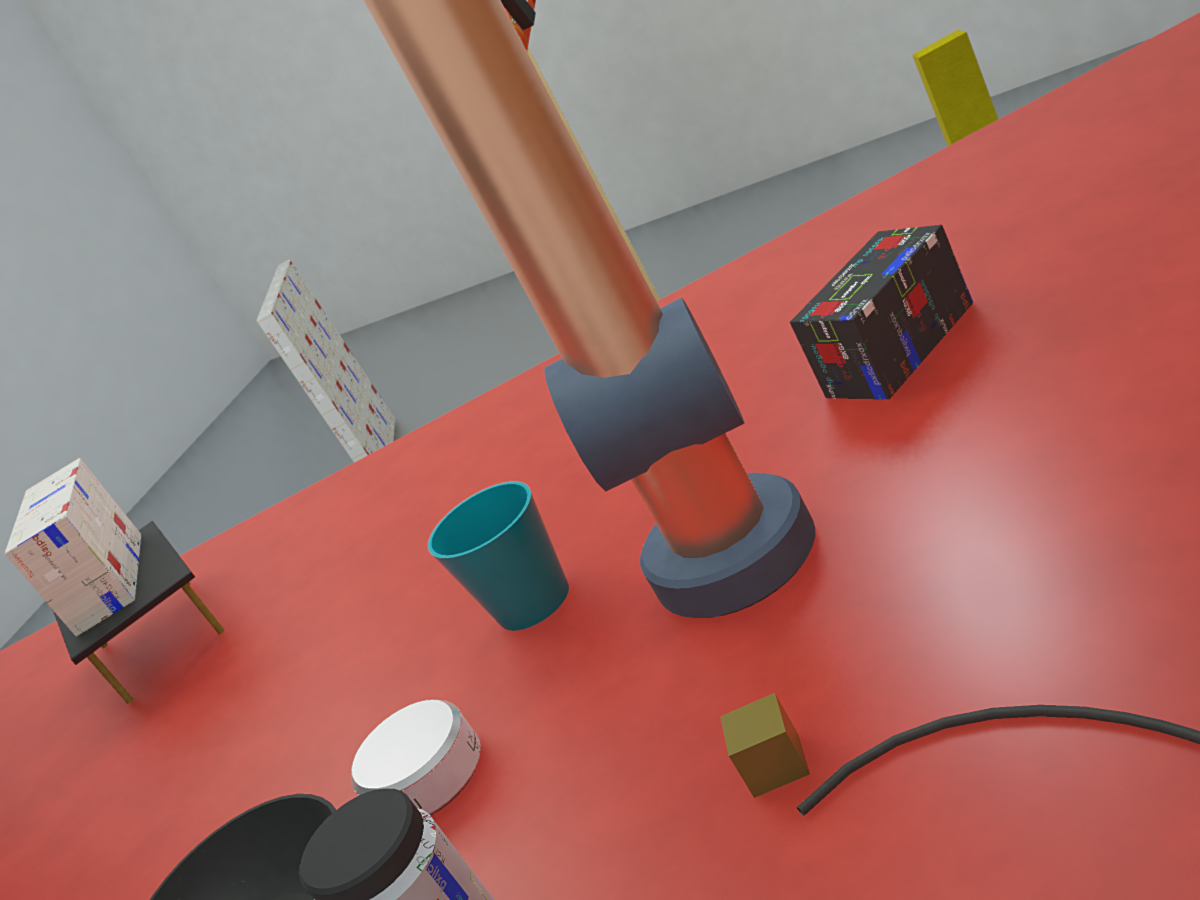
Tell me if pixel (1173, 502) is beyond 40 centimeters from the camera.
yes
Tell me if the box at (883, 313) is beyond 200 centimeters from the camera.
no
Tell me if the cube at (764, 745) is beyond 32 centimeters from the camera.
yes
